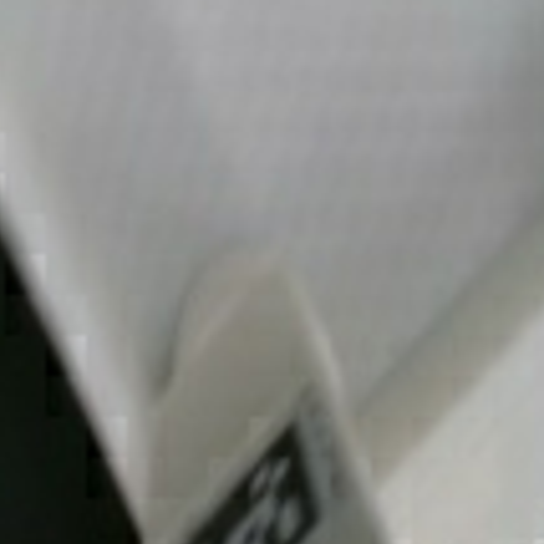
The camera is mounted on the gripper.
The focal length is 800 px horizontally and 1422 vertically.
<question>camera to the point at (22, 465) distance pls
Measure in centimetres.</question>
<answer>17.9 centimetres.</answer>
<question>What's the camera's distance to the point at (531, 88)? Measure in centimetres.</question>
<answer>18.0 centimetres.</answer>
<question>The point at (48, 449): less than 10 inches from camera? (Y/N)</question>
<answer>Y.</answer>
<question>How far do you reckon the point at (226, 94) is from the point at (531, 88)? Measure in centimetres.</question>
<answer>6.8 centimetres.</answer>
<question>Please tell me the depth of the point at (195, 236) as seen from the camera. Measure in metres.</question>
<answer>0.175 metres.</answer>
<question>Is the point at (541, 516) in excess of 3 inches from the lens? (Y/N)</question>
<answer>Y.</answer>
